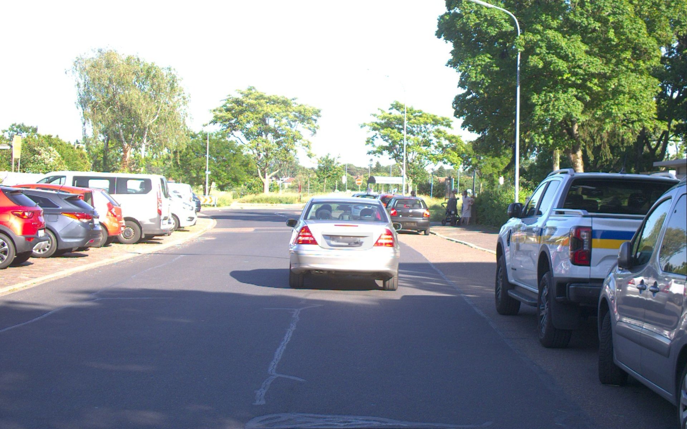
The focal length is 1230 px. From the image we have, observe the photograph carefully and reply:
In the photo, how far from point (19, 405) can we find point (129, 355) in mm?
2555

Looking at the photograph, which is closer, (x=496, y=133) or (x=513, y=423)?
(x=513, y=423)

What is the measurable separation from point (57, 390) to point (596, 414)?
4098 mm

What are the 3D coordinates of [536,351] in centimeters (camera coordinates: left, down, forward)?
(-198, 144, 1247)

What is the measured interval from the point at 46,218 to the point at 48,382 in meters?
12.9

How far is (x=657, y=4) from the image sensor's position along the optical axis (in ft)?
151

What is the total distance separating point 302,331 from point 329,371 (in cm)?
300

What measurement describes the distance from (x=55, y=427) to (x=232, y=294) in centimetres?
994

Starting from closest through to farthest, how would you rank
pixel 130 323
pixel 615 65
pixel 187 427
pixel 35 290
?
pixel 187 427 → pixel 130 323 → pixel 35 290 → pixel 615 65

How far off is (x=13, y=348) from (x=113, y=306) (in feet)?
13.6

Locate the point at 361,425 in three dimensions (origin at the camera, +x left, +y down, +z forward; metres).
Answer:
(-0.14, 1.47, 8.40)

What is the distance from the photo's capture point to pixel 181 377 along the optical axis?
10166 mm

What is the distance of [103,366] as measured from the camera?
10.7 metres

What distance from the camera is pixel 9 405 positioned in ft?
28.6

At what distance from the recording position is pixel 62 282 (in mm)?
19487

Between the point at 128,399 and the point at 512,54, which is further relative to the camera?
the point at 512,54

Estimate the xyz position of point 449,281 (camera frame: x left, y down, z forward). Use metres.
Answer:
(-1.91, 1.26, 21.64)

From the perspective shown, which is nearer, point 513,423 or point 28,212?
point 513,423

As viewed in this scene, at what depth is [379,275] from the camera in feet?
58.6

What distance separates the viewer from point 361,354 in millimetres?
11746

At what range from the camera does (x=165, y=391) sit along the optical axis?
9.40 m

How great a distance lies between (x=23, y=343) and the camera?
1224 centimetres

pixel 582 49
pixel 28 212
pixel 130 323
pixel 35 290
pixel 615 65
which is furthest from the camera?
pixel 615 65
